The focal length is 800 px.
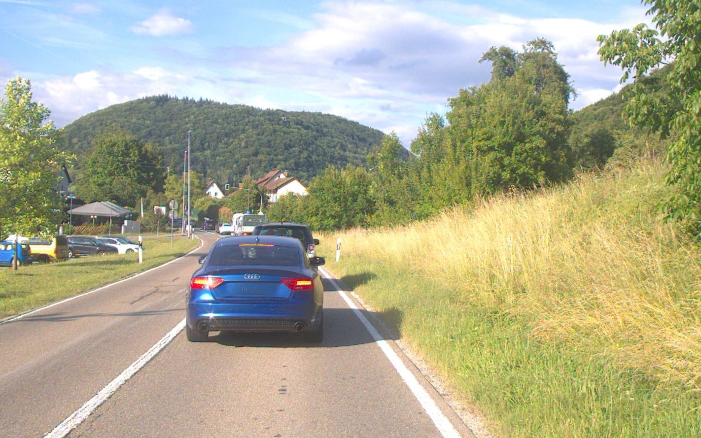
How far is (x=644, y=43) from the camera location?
46.6 ft

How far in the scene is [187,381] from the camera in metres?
7.86

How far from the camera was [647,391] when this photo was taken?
6.47 meters

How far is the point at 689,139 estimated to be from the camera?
11936 mm

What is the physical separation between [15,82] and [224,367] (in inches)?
1164

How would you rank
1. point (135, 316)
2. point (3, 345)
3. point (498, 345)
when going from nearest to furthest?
point (498, 345) → point (3, 345) → point (135, 316)

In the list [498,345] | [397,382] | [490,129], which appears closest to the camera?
[397,382]

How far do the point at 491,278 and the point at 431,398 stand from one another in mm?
8764

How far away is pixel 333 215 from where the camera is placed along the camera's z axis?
240 ft

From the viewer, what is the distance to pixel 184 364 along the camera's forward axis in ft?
29.2

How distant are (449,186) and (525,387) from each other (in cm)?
2759

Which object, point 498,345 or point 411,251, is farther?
point 411,251

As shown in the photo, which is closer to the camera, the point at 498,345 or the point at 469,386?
the point at 469,386

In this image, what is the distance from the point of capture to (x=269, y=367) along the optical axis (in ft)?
29.3

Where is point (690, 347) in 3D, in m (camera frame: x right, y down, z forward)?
(2.77, 1.00, 6.54)

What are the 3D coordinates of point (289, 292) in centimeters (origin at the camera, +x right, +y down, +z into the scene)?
(-76, 87, 980)

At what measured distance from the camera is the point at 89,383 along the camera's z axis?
7.69 meters

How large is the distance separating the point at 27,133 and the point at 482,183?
19.6 meters

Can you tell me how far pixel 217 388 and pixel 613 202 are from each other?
1307 cm

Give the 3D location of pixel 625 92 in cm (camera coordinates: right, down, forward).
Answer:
(484, -212, 1409)

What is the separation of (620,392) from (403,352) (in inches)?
165

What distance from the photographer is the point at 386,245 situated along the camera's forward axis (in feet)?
92.4

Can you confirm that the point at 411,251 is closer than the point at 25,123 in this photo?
Yes
